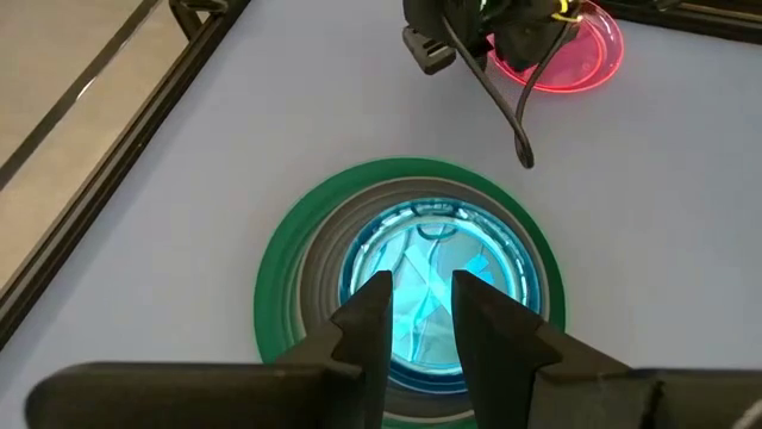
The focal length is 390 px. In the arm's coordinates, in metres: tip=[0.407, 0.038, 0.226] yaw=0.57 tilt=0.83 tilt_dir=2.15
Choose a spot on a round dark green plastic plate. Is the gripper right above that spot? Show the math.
Round dark green plastic plate: pixel (276, 328)
Going straight down, the gripper lands at: (403, 368)
Offset right in the image: about -0.100 m
Offset up in the image: about 0.032 m
Image right, in the arm's axes = (cos(yaw), sin(yaw)) = (cos(0.57), sin(0.57)) = (0.842, 0.540)
Image up, in the arm's axes = (-sin(yaw), cos(yaw)) = (-0.540, 0.842)
Move = offset right * image right + offset up * image up = -0.100 * (0.842, 0.540) + 0.032 * (-0.540, 0.842) = (-0.101, -0.027) m
Target = tip + move = (0.407, 0.038) + (-0.101, -0.027) = (0.306, 0.011) m
Distance to move = sqrt((-0.101)^2 + (-0.027)^2) = 0.105 m
Lined up (within 0.02 m)? 0.105 >= 0.02, so no
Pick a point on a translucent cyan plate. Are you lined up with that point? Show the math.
Translucent cyan plate: pixel (435, 236)
Going straight down, the gripper lands at: (403, 368)
Offset right in the image: about 0.031 m
Offset up in the image: about 0.107 m
Image right, in the arm's axes = (cos(yaw), sin(yaw)) = (cos(0.57), sin(0.57)) = (0.842, 0.540)
Image up, in the arm's axes = (-sin(yaw), cos(yaw)) = (-0.540, 0.842)
Move = offset right * image right + offset up * image up = 0.031 * (0.842, 0.540) + 0.107 * (-0.540, 0.842) = (-0.032, 0.107) m
Target = tip + move = (0.407, 0.038) + (-0.032, 0.107) = (0.375, 0.145) m
Distance to move = sqrt((-0.032)^2 + 0.107^2) = 0.112 m
Lined up (within 0.02 m)? 0.112 >= 0.02, so no
